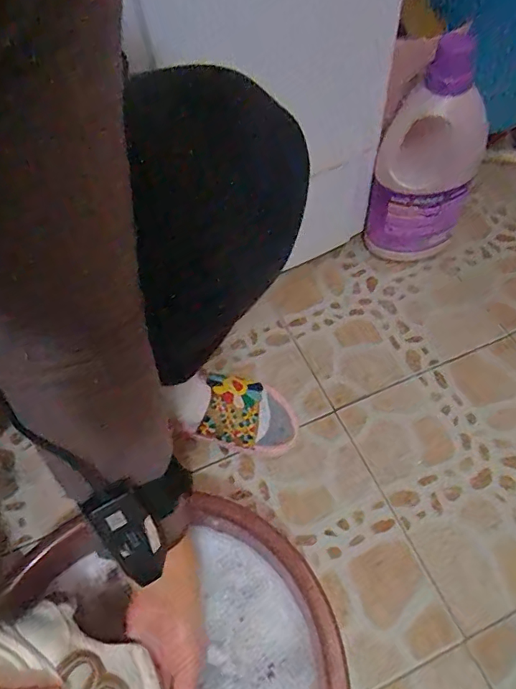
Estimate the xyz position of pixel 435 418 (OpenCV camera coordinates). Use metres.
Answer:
(0.244, 0.102, 0.669)

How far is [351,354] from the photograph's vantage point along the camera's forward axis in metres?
0.737

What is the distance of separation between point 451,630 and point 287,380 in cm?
35.7

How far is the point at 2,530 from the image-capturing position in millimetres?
634

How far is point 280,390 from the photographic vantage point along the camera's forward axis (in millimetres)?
709

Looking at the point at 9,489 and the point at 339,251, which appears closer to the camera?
the point at 9,489

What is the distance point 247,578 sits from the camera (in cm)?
53.2

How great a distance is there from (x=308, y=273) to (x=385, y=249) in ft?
0.443

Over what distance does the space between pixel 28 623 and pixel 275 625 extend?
0.764 feet

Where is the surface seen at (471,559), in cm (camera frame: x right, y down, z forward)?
(25.1, 25.2, 57.2)

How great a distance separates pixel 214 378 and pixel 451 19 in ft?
1.847

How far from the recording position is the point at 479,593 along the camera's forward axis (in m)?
0.548

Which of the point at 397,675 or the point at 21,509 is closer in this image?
the point at 397,675

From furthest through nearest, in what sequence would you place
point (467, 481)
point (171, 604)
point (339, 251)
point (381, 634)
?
1. point (339, 251)
2. point (467, 481)
3. point (381, 634)
4. point (171, 604)

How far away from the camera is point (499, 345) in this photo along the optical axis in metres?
0.713

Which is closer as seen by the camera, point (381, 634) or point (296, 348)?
point (381, 634)

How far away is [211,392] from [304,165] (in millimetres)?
367

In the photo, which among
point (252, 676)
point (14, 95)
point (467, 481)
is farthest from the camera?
point (467, 481)

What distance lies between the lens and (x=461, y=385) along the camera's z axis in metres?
0.686

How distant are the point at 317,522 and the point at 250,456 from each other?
12.0 centimetres

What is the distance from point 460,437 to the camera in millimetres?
648

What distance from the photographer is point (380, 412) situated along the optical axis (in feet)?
2.233

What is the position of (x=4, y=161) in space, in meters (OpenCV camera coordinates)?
(-0.145, -0.105, 0.285)
